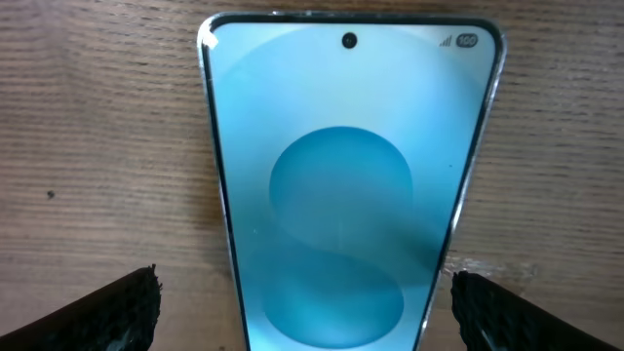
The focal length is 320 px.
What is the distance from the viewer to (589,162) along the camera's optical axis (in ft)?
0.306

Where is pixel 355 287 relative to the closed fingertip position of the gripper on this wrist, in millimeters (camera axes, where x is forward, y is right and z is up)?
(12, 15, -4)

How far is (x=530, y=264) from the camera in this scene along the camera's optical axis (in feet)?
0.370

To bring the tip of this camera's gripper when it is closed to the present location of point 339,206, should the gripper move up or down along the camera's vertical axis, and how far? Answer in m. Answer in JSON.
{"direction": "up", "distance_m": 0.025}

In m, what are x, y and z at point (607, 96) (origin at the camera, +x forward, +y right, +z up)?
(0.084, 0.080, 0.022)

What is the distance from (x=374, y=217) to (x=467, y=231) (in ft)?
0.121

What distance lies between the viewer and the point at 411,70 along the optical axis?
0.246 feet

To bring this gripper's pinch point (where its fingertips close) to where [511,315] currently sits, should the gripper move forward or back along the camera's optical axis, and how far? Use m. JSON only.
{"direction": "back", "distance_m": 0.023}

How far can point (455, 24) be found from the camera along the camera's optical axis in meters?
0.071

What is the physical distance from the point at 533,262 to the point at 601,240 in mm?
22

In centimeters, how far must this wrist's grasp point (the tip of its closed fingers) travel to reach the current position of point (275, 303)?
2.5

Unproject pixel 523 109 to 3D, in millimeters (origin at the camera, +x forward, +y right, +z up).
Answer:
(87, 58, 19)

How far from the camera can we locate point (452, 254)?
0.365ft

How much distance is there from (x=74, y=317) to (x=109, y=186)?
0.163 feet

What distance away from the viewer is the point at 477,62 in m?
0.073

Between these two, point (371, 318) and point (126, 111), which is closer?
point (126, 111)

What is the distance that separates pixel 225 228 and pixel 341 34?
7.3 cm

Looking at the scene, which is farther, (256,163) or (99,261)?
(99,261)

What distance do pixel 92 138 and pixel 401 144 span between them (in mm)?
91

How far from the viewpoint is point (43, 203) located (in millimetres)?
107

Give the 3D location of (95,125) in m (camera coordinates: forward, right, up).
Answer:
(0.093, -0.065, 0.015)

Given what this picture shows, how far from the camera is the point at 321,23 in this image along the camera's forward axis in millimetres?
71

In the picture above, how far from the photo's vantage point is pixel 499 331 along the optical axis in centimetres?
7.7

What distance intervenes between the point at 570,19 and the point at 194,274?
0.455 feet

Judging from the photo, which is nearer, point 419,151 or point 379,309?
point 419,151
